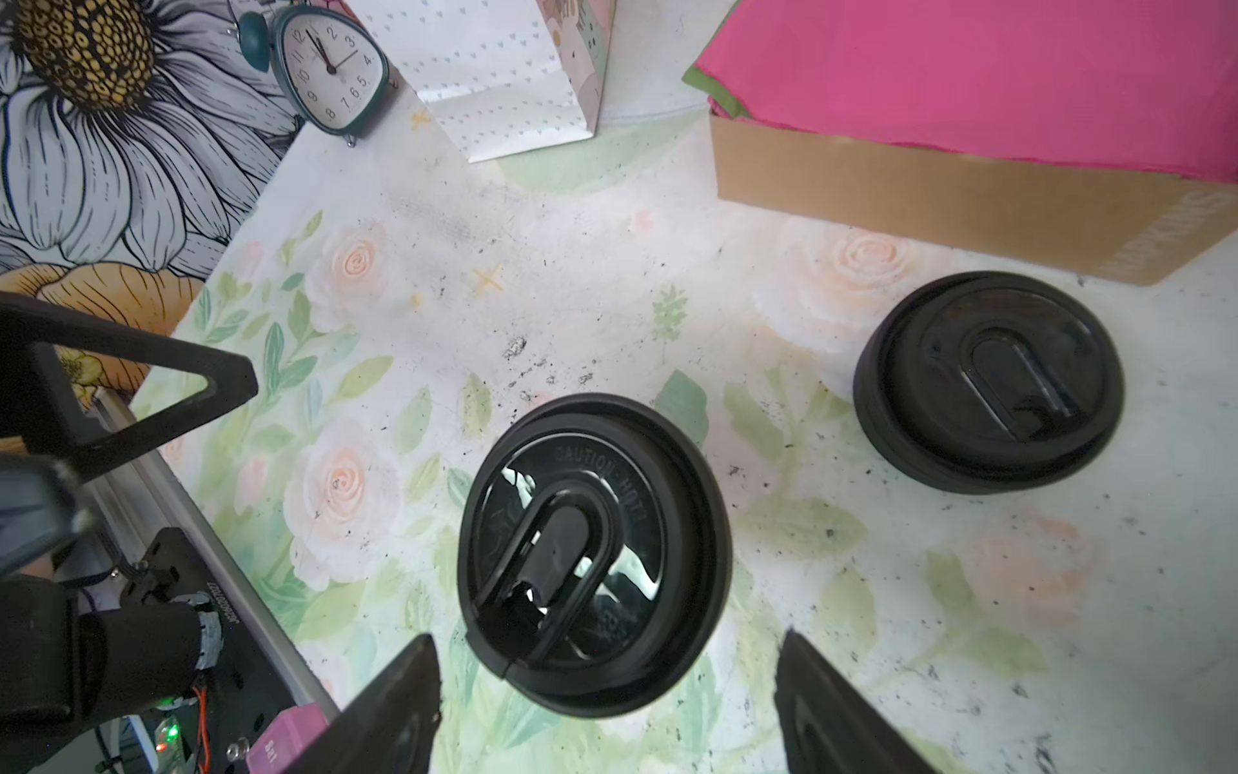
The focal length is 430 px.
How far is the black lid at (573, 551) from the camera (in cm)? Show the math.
Actual span ≈ 8.5 cm
Edges: (461, 536), (729, 574)
Apparent span = √((729 - 461)² + (574 - 536)²) = 271 px
Distance = focal length · actual span / apparent span = 430 · 8.5 / 271 = 13.5 cm
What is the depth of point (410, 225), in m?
0.356
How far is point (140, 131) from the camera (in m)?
0.390
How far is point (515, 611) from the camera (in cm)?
13.3
